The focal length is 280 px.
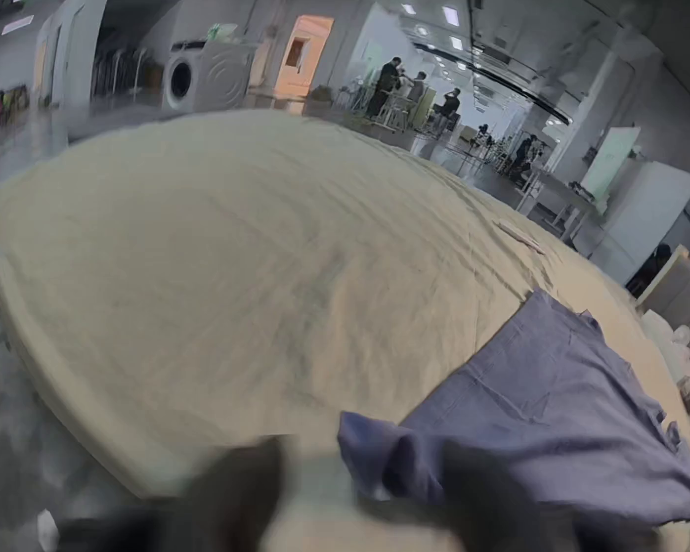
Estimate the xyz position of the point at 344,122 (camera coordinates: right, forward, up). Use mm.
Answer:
(-43, 4361, 2616)

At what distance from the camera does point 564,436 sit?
0.526ft

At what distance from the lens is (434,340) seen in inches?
9.72

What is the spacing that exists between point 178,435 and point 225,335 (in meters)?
0.08

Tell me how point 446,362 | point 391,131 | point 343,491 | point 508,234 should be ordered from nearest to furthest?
point 343,491, point 446,362, point 508,234, point 391,131

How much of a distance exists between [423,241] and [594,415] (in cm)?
33.3

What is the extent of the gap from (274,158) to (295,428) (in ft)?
1.66

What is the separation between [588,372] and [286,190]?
0.51m

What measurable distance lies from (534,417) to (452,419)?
0.10 m

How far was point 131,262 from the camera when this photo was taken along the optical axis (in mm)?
218

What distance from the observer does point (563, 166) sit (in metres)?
4.18

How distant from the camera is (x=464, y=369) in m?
0.23

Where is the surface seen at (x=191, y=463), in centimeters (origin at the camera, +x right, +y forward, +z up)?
(-8.8, 11.7, -9.9)

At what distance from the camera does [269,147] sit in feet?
1.91

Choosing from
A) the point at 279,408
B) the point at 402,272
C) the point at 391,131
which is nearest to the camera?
the point at 279,408

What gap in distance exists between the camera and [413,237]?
405 millimetres

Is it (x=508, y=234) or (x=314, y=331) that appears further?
(x=508, y=234)

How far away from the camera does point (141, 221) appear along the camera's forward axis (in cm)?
26.8

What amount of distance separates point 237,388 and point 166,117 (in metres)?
2.86

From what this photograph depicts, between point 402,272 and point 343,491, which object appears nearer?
point 343,491

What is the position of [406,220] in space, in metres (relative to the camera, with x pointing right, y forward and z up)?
(0.099, 0.448, 0.092)

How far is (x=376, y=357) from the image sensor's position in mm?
214

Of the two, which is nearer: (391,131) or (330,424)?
(330,424)
